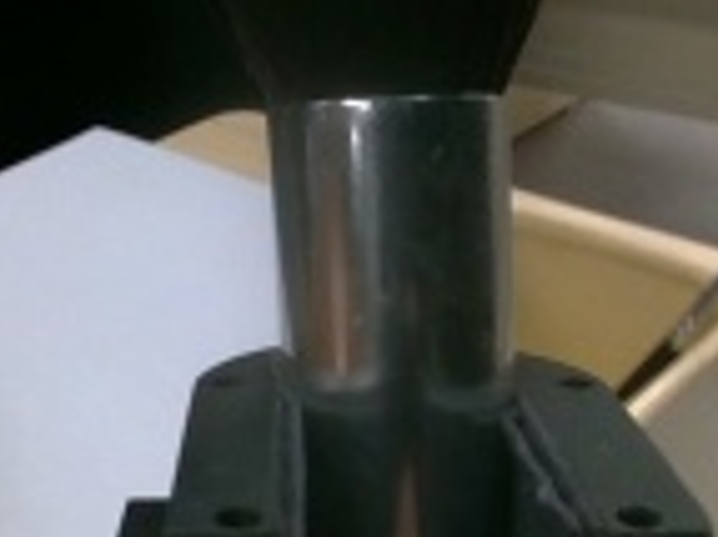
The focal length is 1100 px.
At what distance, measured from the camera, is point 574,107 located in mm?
1758

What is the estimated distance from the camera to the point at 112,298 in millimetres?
474

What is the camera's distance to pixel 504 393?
8.1cm

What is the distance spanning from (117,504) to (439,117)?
30.5cm

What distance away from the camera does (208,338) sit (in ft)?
1.438

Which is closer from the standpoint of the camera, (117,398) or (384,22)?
(384,22)

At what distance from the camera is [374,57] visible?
74 millimetres

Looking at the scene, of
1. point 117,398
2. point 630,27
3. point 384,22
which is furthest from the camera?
point 630,27

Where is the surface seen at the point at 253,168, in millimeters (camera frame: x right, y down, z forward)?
(-61, -56, 627)

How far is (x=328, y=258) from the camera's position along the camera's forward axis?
7.7 centimetres

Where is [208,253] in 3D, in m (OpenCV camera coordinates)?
(-0.070, -0.006, 0.501)

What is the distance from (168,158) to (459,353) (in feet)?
1.778

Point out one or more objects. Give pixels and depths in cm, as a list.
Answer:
- makeup brush (389, 278): 7.6 cm

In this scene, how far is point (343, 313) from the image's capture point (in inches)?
3.02

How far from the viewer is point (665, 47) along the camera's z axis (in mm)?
1596

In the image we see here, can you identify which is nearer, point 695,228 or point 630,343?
point 630,343
